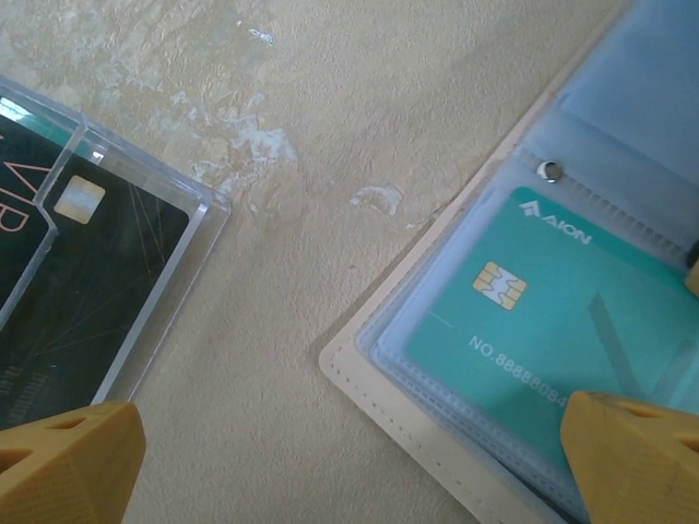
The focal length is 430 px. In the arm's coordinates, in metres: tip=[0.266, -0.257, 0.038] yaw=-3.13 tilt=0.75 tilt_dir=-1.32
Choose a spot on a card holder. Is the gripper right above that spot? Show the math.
Card holder: at (595, 169)
Where the gripper would land: (367, 407)
Gap right in the image ≈ 0.063 m
Gap up in the image ≈ 0.060 m
Image right, in the arm's axes = (cos(yaw), sin(yaw)) = (cos(-3.13), sin(-3.13)) = (-1.000, -0.012)
Image up, in the arm's axes = (-sin(yaw), cos(yaw)) = (0.012, -1.000)
Move = gap right · image right + gap up · image up = 0.063 · (-1.000, -0.012) + 0.060 · (0.012, -1.000) = (-0.062, -0.061) m
Goal = tip + move = (0.266, -0.257) + (-0.062, -0.061) = (0.204, -0.318) m
Length of the move = √((-0.062)² + (-0.061)²) = 0.087 m
Lined up (within 0.02 m)? 0.087 ≥ 0.02, so no
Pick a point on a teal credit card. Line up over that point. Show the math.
Teal credit card: at (554, 310)
Where the gripper would land: (367, 407)
Gap right in the image ≈ 0.047 m
Gap up in the image ≈ 0.023 m
Image right, in the arm's axes = (cos(yaw), sin(yaw)) = (cos(-3.13), sin(-3.13)) = (-1.000, -0.012)
Image up, in the arm's axes = (-sin(yaw), cos(yaw)) = (0.012, -1.000)
Move = gap right · image right + gap up · image up = 0.047 · (-1.000, -0.012) + 0.023 · (0.012, -1.000) = (-0.047, -0.024) m
Goal = tip + move = (0.266, -0.257) + (-0.047, -0.024) = (0.219, -0.281) m
Length of the move = √((-0.047)² + (-0.024)²) = 0.053 m
Lined up to begin with (within 0.02 m)? 0.053 ≥ 0.02, so no
